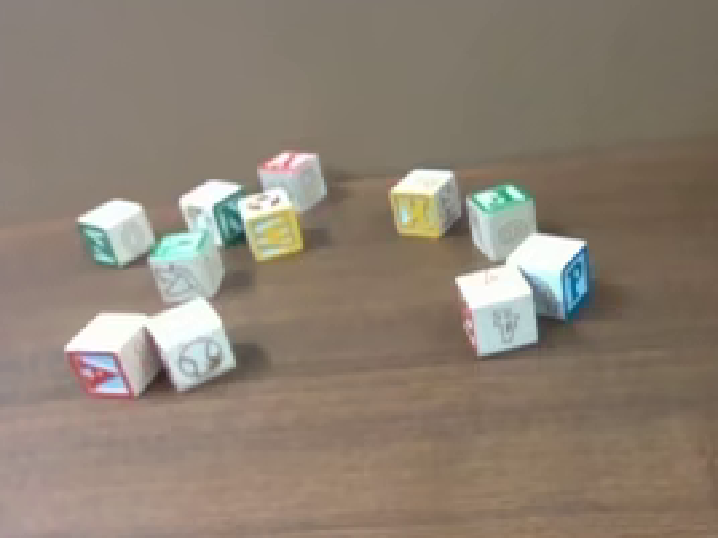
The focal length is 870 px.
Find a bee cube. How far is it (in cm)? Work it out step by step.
Location: (424, 196)
Opposite edges: (427, 169), (427, 236)
Span in pixels = 236 - 169 = 67 px
Real span ≈ 4.0 cm
Depth = focal length · real span / span in pixels = 870 · 4.0 / 67 = 51.9 cm
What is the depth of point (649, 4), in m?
0.552
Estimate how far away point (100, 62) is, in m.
0.572
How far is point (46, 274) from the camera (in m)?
0.551
